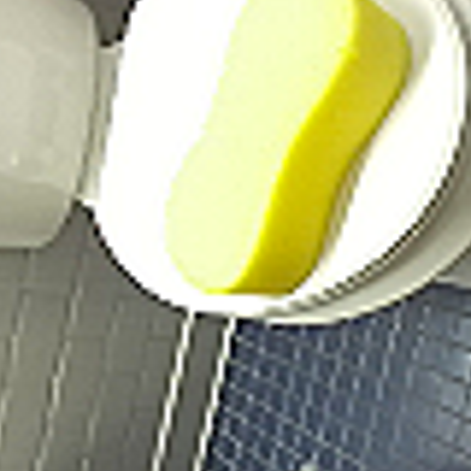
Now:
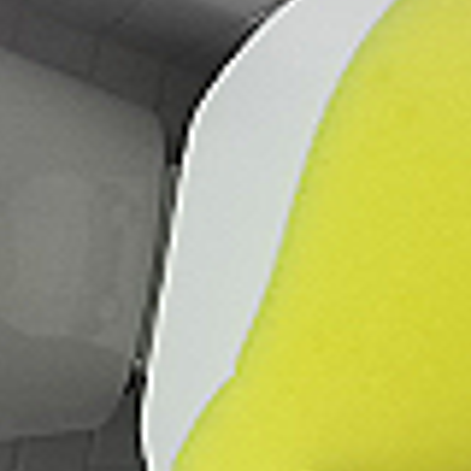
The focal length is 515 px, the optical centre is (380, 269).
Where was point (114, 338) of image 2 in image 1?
[55, 177]
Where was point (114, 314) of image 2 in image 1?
[54, 157]
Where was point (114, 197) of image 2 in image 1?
[53, 68]
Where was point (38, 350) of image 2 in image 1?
out of view
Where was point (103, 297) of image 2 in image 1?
[46, 143]
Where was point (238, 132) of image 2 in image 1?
[160, 28]
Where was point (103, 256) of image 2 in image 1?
[45, 112]
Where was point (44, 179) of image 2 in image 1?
[1, 49]
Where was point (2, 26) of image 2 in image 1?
out of view
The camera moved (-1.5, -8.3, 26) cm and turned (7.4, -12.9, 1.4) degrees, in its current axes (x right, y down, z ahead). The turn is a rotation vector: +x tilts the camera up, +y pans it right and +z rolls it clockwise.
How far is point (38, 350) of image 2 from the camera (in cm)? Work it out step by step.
Match in image 1: out of view, so can't triangulate
Depth by eye ~ 43.2 cm
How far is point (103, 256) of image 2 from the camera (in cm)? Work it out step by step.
Match in image 1: (45, 112)
Lens distortion: small
Without the rotation = (45, 112) rotated by (-7.4, 12.9, -1.4) degrees = (195, 201)
Shift in x = 195 - 103 = 92 px
Pixels from centre = 195 - 380 = -185 px
Depth = (focal length * move right - pixels from centre * move ahead) / shift = (515 * (-1.5) - (-185) * 26) / 92 = (-772.5 - (-4810)) / 92 = 4037.5 / 92 = 43.9 cm
